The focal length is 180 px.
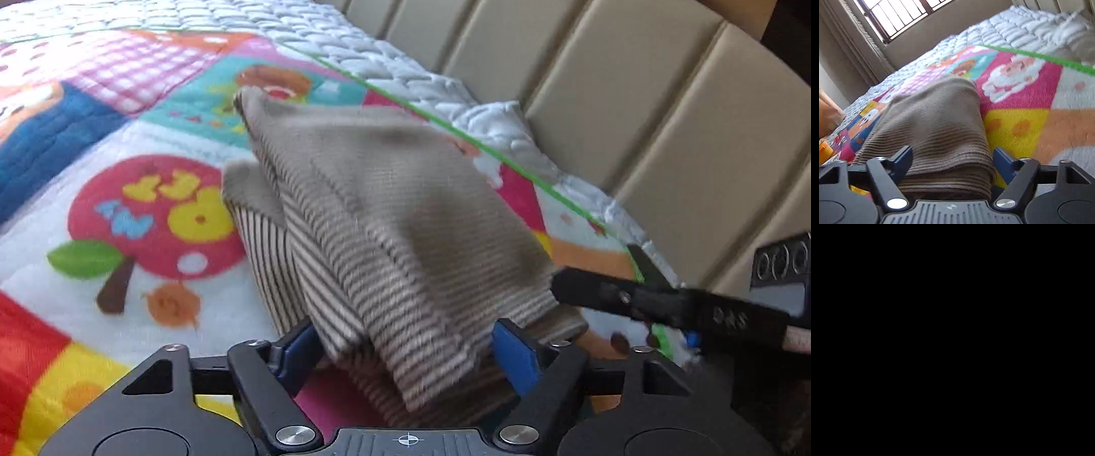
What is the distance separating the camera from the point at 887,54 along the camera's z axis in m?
2.154

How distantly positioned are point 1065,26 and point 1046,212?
0.356 metres

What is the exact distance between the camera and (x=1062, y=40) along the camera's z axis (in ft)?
0.867

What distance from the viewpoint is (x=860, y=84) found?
7.463ft

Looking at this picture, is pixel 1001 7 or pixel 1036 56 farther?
pixel 1001 7

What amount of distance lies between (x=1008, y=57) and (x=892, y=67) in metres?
2.108

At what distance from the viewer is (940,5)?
1840 millimetres

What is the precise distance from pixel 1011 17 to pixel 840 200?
0.833 meters

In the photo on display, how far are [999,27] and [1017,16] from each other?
95 mm

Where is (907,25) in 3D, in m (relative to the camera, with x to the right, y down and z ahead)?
(-0.605, -1.066, 2.027)

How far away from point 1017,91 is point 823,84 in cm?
215.1

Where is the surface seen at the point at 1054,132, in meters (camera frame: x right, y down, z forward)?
(0.094, 0.020, 0.159)

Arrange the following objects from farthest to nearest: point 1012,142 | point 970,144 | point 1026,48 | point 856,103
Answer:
point 856,103 → point 1026,48 → point 1012,142 → point 970,144

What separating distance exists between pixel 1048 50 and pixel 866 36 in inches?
90.20

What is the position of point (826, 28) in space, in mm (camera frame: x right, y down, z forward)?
(-1782, -1143, 1874)

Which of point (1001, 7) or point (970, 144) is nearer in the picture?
point (970, 144)

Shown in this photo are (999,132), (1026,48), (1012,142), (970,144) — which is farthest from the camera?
(1026,48)

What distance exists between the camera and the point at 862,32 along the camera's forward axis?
1.933 m

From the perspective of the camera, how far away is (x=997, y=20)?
2.747ft

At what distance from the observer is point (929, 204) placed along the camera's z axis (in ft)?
0.187

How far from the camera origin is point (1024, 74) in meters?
0.262

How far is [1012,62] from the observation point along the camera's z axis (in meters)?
0.317

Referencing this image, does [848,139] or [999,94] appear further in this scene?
[848,139]
